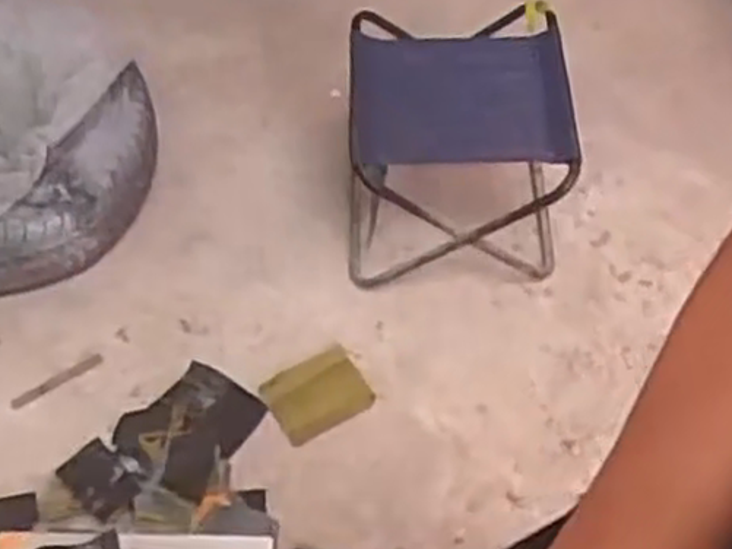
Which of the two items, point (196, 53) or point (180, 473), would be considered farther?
point (196, 53)

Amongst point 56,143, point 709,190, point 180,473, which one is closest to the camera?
point 180,473

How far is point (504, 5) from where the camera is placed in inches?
93.42

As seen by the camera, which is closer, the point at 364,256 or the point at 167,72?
the point at 364,256

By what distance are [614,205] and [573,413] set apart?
1.390 feet

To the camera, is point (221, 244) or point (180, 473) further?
point (221, 244)

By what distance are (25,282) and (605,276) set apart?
880mm

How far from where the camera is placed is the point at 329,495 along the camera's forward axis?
140.5cm

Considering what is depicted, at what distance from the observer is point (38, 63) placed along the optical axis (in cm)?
164.2

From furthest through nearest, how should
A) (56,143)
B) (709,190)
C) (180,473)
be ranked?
(709,190)
(56,143)
(180,473)

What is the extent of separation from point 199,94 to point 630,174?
29.71 inches

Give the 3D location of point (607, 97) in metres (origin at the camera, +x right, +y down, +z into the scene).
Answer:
(0.446, -0.329, 1.928)

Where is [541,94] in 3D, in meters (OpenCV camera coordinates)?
(0.248, -0.256, 1.469)

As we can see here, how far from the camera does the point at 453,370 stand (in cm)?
153.9

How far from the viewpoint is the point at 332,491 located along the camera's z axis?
1.409 meters

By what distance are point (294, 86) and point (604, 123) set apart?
0.559 m

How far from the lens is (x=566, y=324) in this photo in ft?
5.134

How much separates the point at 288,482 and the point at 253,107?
2.299 ft

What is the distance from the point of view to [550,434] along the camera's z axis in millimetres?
1445

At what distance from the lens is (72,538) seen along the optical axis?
1.349 meters

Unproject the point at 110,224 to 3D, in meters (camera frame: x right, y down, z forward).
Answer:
(-0.383, -0.075, 1.536)

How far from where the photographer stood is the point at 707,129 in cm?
184.9

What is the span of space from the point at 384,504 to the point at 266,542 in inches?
6.53
